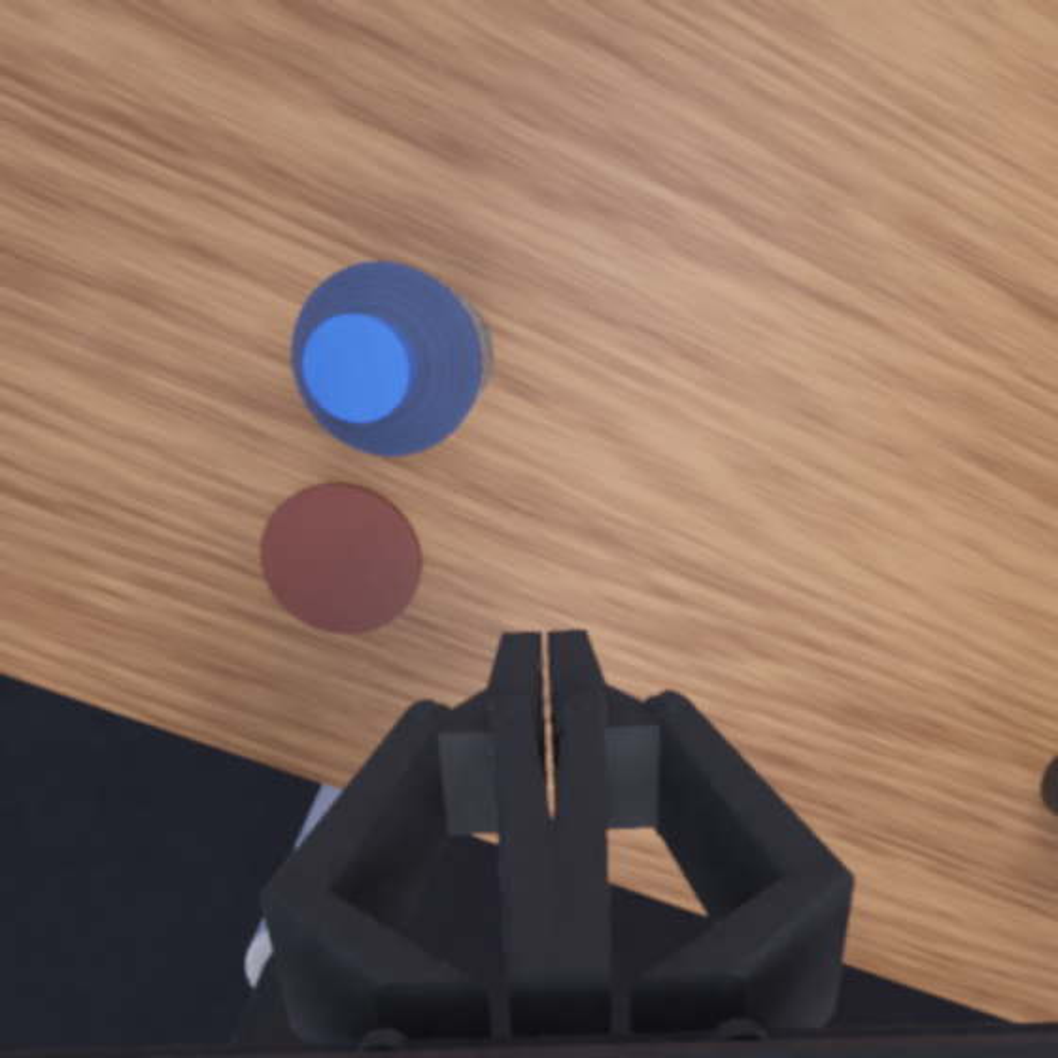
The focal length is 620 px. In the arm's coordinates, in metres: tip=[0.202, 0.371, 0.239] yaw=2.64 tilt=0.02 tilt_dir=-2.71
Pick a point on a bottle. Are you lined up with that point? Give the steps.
Bottle: at (384, 363)
Where the gripper would land: (533, 483)
Gap right in the picture ≈ -0.042 m
Gap up in the picture ≈ 0.068 m
Picture right, in the arm's axes = (cos(yaw), sin(yaw)) = (cos(2.64), sin(2.64)) = (-0.877, 0.481)
Picture up, in the arm's axes = (-sin(yaw), cos(yaw)) = (-0.481, -0.877)
Move = gap right × picture right + gap up × picture up = -0.042 × (-0.877, 0.481) + 0.068 × (-0.481, -0.877) = (0.004, -0.080) m
Target = tip + move = (0.202, 0.371) + (0.004, -0.080) = (0.206, 0.291) m
Length of the move = √(0.004² + (-0.080)²) = 0.080 m
Lined up (within 0.02 m)? 0.080 ≥ 0.02, so no
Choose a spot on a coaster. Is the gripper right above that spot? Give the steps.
Coaster: at (341, 558)
Where the gripper would land: (533, 483)
Gap right in the picture ≈ -0.105 m
Gap up in the picture ≈ -0.036 m
Picture right, in the arm's axes = (cos(yaw), sin(yaw)) = (cos(2.64), sin(2.64)) = (-0.877, 0.481)
Picture up, in the arm's axes = (-sin(yaw), cos(yaw)) = (-0.481, -0.877)
Move = gap right × picture right + gap up × picture up = -0.105 × (-0.877, 0.481) + (-0.036) × (-0.481, -0.877) = (0.109, -0.019) m
Target = tip + move = (0.202, 0.371) + (0.109, -0.019) = (0.311, 0.352) m
Length of the move = √(0.109² + (-0.019)²) = 0.111 m
Lined up (within 0.02 m)? 0.111 ≥ 0.02, so no
